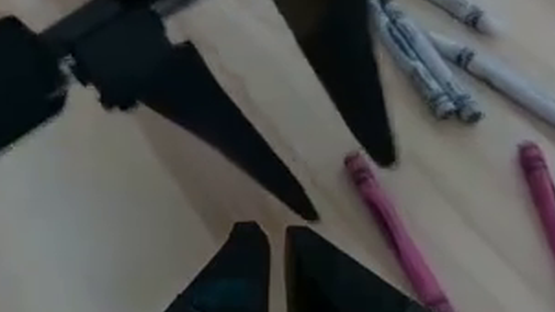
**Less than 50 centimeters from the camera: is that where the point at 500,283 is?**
yes

